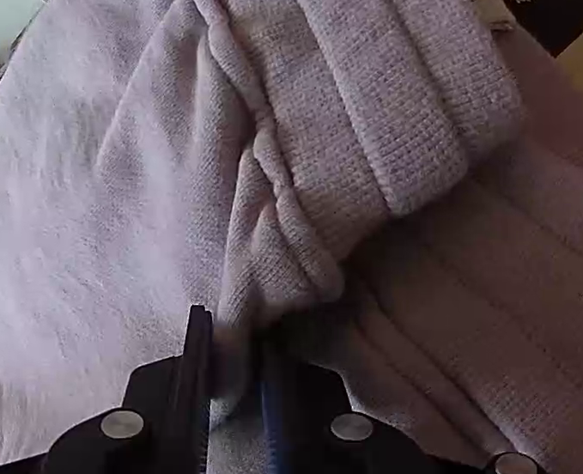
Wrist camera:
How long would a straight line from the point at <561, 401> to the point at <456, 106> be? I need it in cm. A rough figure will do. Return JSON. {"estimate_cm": 6}
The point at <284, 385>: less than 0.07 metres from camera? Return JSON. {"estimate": false}
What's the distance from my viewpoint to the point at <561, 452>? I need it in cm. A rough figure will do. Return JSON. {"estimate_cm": 8}
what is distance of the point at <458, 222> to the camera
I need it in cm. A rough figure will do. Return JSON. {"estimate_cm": 12}
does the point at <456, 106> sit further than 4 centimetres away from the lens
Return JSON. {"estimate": true}
